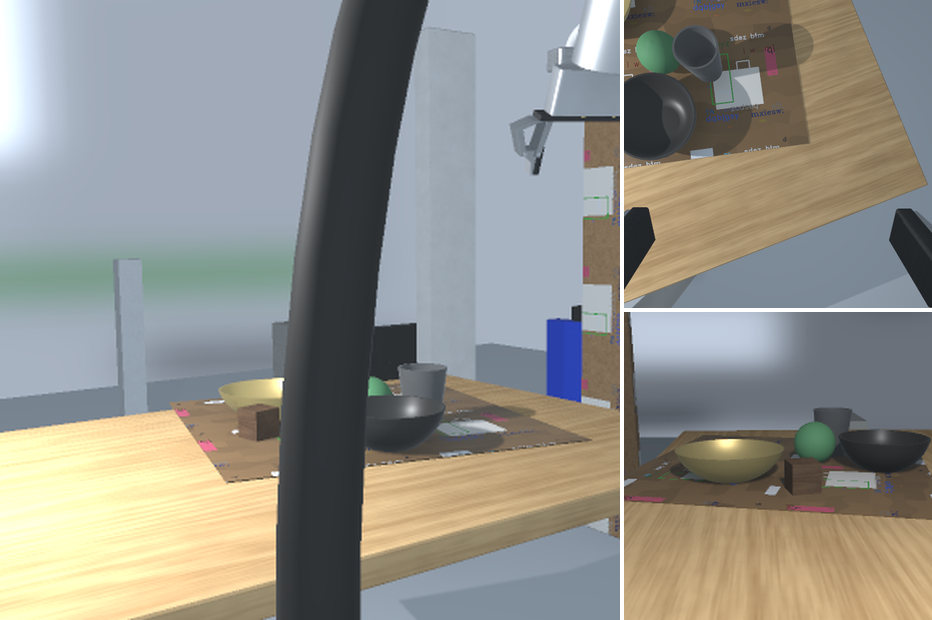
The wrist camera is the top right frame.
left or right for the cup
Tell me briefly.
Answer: Hmm, left.
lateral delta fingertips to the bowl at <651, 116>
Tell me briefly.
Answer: 211 mm to the left or so.
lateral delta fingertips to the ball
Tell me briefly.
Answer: 177 mm to the left or so.
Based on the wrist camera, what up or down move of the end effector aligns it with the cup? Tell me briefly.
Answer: Roughly 64 mm up.
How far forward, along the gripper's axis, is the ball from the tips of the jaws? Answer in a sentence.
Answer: That'd be 324 mm.
